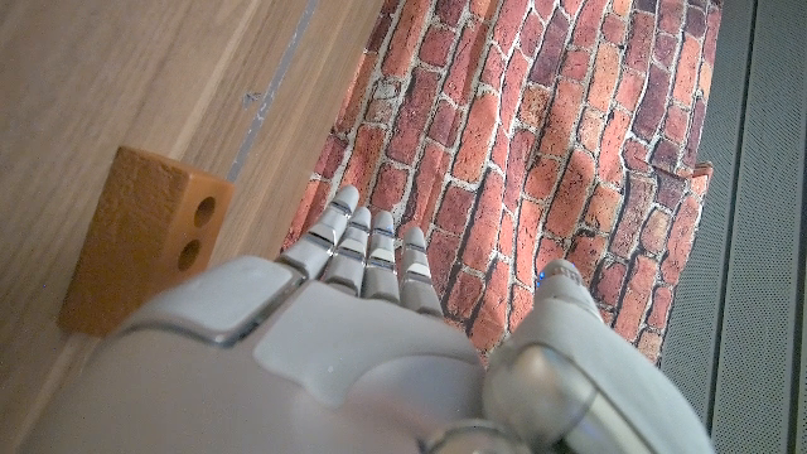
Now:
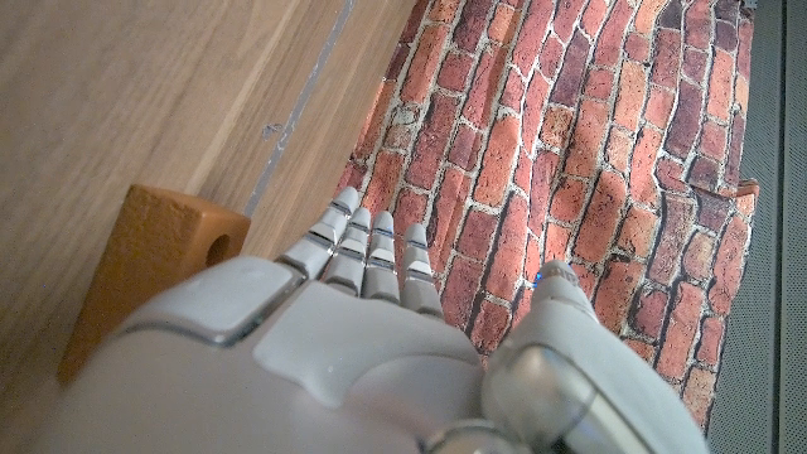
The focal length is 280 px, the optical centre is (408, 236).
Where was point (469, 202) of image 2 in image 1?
[448, 178]
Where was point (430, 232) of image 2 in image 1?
[410, 207]
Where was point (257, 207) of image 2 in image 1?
[240, 174]
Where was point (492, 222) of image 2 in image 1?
[469, 198]
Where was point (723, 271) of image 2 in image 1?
[675, 246]
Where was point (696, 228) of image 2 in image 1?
[654, 206]
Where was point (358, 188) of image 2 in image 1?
[339, 162]
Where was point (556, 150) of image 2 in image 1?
[532, 129]
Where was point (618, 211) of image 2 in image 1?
[586, 189]
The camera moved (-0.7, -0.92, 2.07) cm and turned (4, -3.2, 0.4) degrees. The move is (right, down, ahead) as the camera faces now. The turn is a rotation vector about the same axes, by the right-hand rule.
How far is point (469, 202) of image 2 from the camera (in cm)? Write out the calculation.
Match in image 1: (448, 178)
Lens distortion: small
Corrected for the turn = (448, 178) rotated by (-4, 3.2, -0.4) degrees = (463, 197)
Disparity in x = 463 - 469 = -6 px, too small to triangulate
Depth by eye ≈ 54.1 cm
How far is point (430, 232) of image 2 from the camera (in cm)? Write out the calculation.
Match in image 1: (410, 207)
Lens distortion: small
Corrected for the turn = (410, 207) rotated by (-4, 3.2, -0.4) degrees = (425, 227)
Disparity in x = 425 - 430 = -5 px, too small to triangulate
Depth by eye ≈ 53.8 cm
